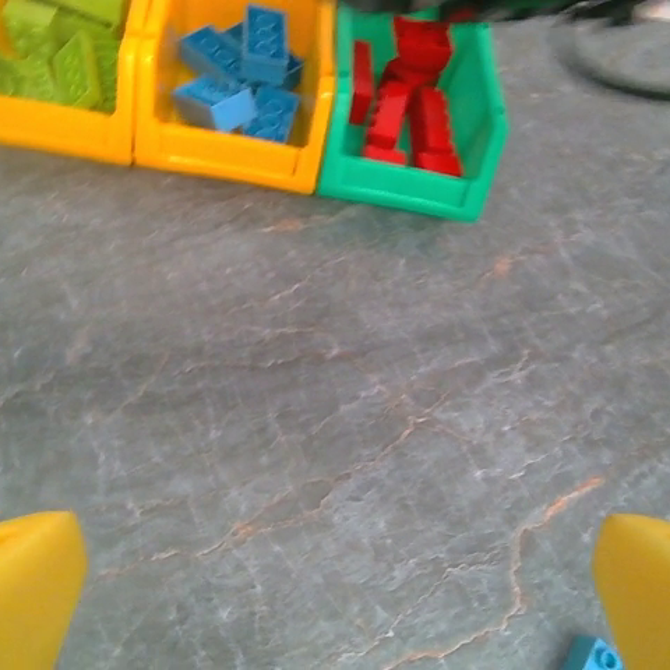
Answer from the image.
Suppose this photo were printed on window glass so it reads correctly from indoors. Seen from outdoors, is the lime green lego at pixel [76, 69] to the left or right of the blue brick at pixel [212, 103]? Right.
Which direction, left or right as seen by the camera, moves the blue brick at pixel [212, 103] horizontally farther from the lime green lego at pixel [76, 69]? Right.
